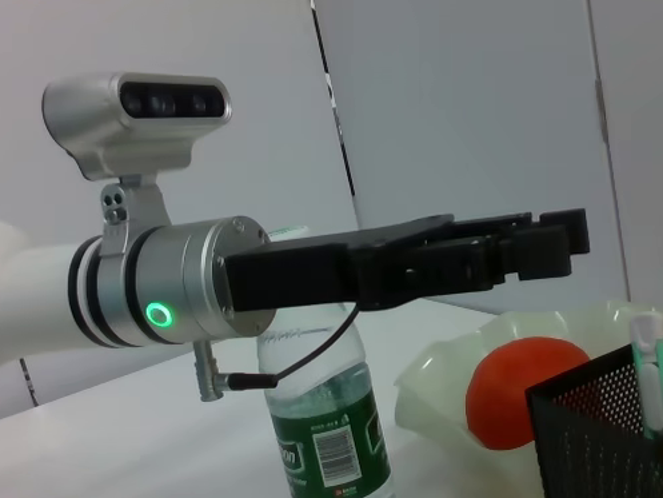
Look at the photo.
the depth at the surface at x=152, y=194? Round it. -> The camera is 0.40 meters from the surface at x=152, y=194.
How far into the scene is the surface at x=402, y=82, counting from the camera? Round it. -> Depth: 0.83 meters.
What's the range from the camera to the surface at x=24, y=398? Round it. -> 0.85 meters from the camera.
What's the straight distance from the surface at x=363, y=407 over to the surface at x=512, y=371? Round it. -> ~0.10 meters
From the camera, how far is the surface at x=512, y=371? Round it. -> It's roughly 0.47 meters from the lens.
How far into the scene is the surface at x=363, y=407, counting from the camera? Round it. -> Looks like 0.43 meters.
does the surface at x=23, y=47 sit closer to the lens than the surface at x=314, y=84 does -> Yes.
Say how far the surface at x=24, y=398 is from the surface at x=152, y=194. Round it. -> It's about 0.54 meters.
